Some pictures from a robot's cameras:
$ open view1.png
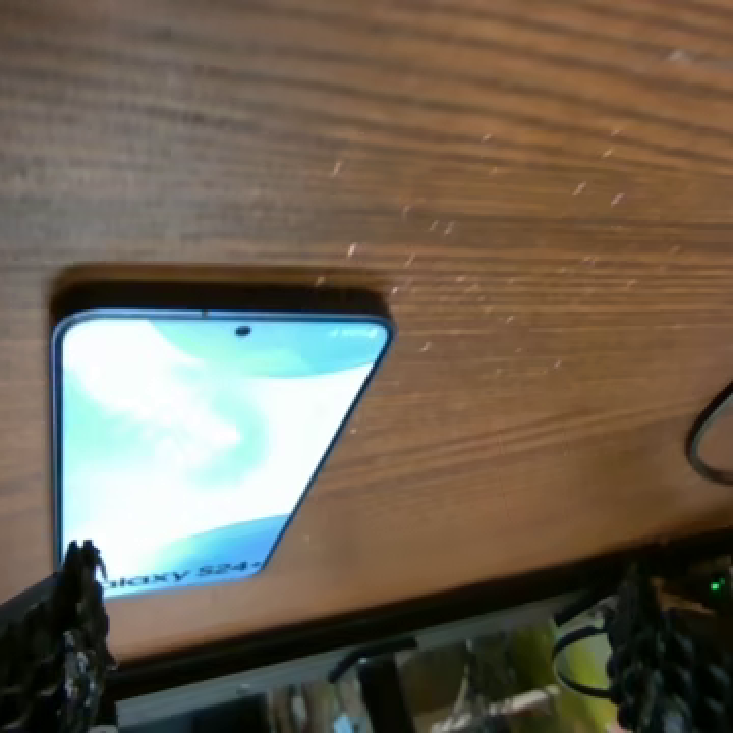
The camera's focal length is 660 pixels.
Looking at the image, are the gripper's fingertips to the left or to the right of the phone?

right

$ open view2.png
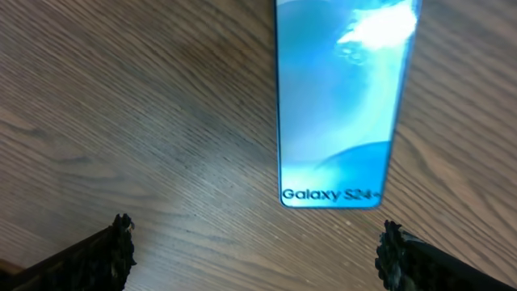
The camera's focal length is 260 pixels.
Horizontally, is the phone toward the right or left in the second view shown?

right

